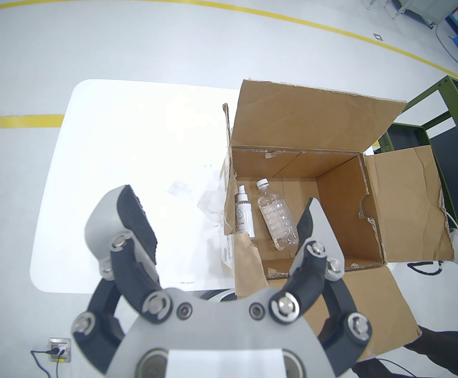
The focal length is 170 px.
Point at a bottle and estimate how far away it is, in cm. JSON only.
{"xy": [282, 227], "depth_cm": 40.9}
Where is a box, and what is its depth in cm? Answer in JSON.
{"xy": [306, 139], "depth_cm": 32.6}
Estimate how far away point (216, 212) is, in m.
0.454
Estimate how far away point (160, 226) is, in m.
0.422
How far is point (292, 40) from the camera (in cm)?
157.7
